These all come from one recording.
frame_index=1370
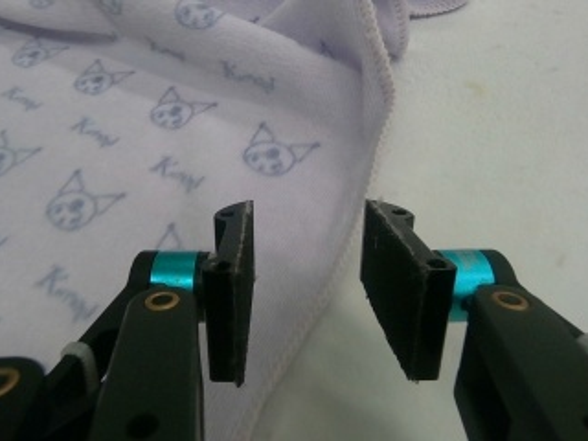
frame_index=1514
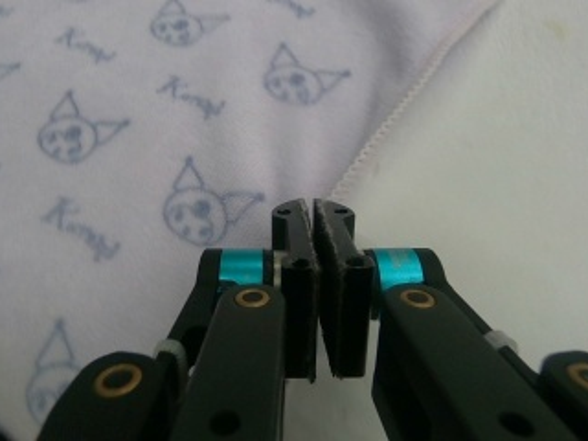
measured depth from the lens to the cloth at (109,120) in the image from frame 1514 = 0.138 m
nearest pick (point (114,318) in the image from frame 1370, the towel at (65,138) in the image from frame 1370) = Point (114,318) in the image from frame 1370
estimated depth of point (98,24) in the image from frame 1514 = 0.158 m
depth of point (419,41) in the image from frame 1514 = 0.156 m
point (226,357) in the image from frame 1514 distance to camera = 0.054 m
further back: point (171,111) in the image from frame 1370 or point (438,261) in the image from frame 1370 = Point (171,111) in the image from frame 1370
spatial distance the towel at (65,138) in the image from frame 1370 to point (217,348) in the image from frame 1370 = 0.142 m
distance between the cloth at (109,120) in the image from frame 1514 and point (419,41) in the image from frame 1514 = 0.120 m
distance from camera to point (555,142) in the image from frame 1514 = 0.137 m
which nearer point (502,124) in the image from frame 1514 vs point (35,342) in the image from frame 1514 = Point (35,342) in the image from frame 1514
